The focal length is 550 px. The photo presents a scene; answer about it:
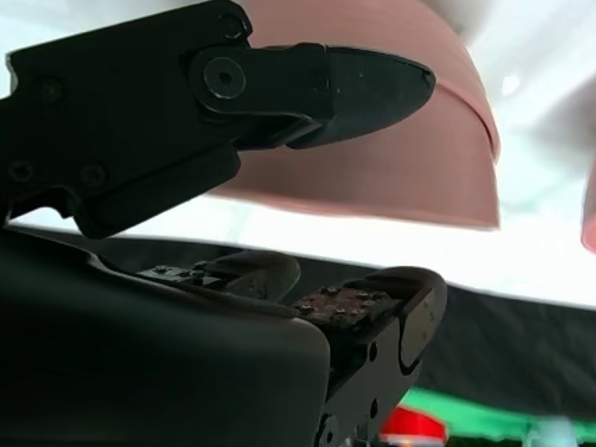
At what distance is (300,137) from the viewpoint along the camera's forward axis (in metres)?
0.102

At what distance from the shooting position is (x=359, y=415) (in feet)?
0.359

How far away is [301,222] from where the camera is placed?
427mm

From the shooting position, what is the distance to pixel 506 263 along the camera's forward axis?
470 mm

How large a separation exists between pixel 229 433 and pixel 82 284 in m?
0.028

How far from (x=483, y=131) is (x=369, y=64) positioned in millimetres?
71

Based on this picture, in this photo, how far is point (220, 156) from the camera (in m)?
0.089

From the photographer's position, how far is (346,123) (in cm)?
10.3

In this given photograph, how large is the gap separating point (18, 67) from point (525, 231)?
389 mm

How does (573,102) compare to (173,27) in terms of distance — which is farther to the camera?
(573,102)

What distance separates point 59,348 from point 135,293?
0.011 meters

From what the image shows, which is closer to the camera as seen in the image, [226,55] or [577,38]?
[226,55]

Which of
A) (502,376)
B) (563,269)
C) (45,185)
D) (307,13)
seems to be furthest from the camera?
(502,376)

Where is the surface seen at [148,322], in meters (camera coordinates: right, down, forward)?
(-0.018, 0.012, 0.068)

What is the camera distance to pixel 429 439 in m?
0.783

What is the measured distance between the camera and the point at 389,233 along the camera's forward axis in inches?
16.83

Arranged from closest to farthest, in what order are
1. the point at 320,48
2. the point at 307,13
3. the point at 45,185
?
the point at 45,185 < the point at 320,48 < the point at 307,13

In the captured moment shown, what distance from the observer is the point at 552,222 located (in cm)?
37.9

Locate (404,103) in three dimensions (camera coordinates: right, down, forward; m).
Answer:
(0.022, -0.025, 0.113)

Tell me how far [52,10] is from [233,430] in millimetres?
210

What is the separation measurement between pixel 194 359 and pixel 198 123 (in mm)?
36

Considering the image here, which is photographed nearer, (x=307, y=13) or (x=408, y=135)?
(x=408, y=135)

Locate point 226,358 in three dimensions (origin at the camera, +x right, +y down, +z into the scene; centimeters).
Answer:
(-0.9, 1.8, 7.5)
